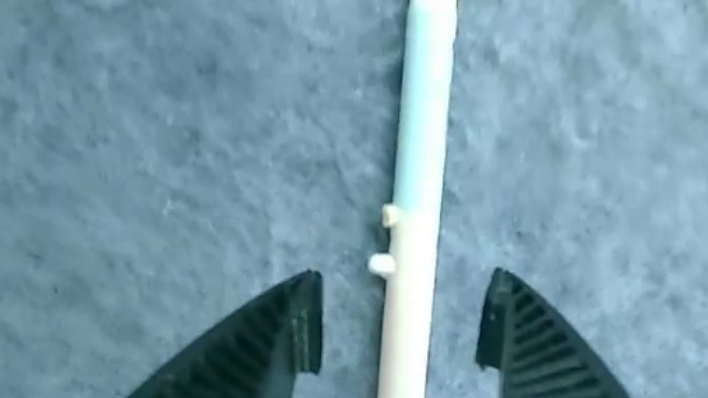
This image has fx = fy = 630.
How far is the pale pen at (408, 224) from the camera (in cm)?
15.8
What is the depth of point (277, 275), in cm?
16.4
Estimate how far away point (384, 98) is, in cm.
16.1
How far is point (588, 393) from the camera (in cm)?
9.3
